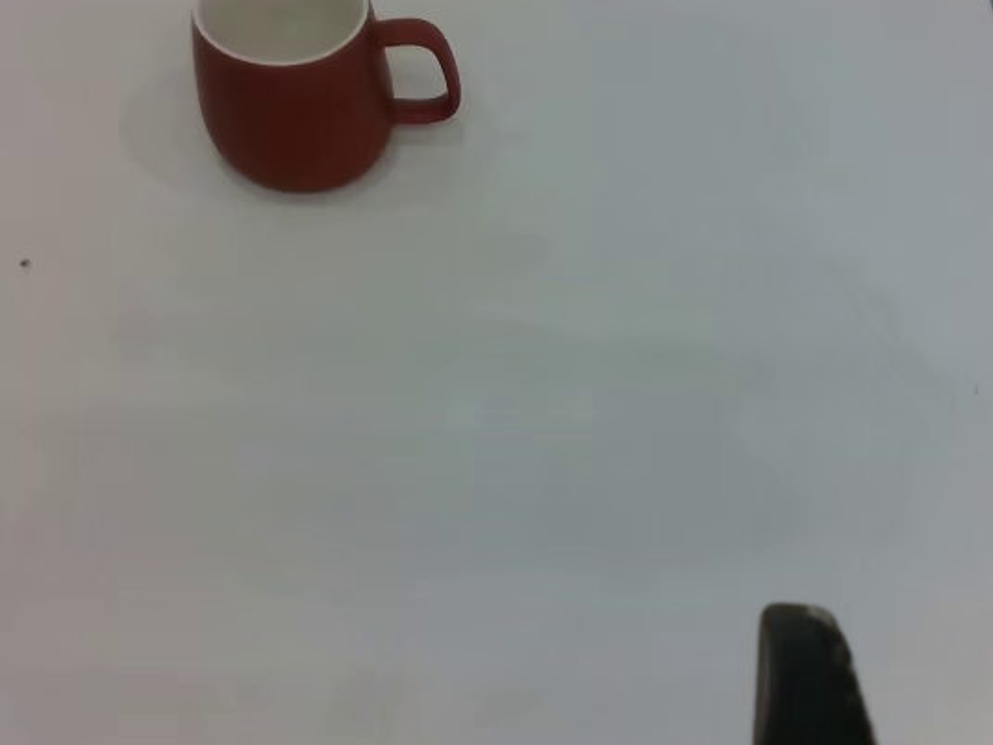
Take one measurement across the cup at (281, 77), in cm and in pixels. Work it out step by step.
Real size ≈ 9.5 cm
Endpoints: (207, 126), (375, 17)
Size in the image = √((375 - 207)² + (126 - 17)²) = 200 px
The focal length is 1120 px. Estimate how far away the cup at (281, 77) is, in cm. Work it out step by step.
Distance = focal length × real size / size in the image = 1120 × 9.5 / 200 = 53.2 cm
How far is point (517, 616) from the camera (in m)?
0.454
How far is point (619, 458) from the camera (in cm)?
49.4
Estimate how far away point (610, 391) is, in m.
0.510
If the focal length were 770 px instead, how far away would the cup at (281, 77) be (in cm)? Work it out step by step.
Distance = focal length × real size / size in the image = 770 × 9.5 / 200 = 36.6 cm
